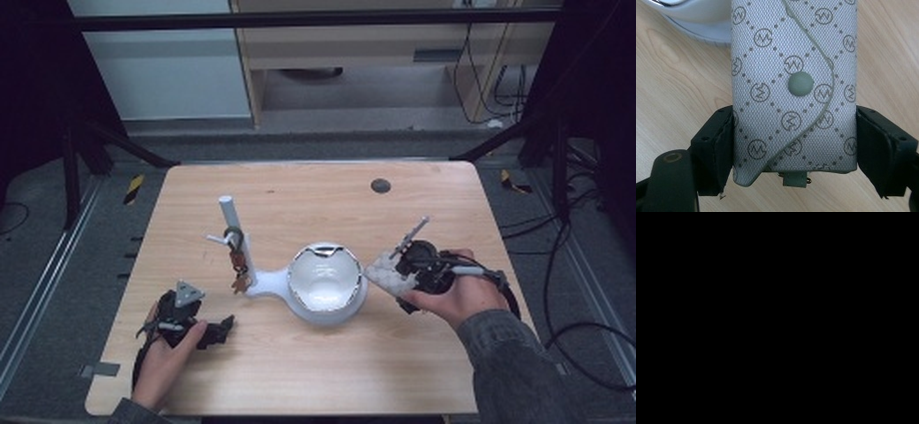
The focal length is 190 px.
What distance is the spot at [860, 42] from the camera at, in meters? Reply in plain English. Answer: Around 0.225 metres.
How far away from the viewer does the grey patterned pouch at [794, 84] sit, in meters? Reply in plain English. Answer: Around 0.071 metres.
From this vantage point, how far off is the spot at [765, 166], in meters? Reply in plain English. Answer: 0.074 metres, roughly.
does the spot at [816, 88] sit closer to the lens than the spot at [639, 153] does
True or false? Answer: True.
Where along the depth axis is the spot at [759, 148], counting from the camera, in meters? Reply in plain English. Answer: Close to 0.074 metres.
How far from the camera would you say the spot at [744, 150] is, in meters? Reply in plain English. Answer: Estimated at 0.076 metres.
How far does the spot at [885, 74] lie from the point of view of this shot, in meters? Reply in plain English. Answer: Somewhere near 0.230 metres.
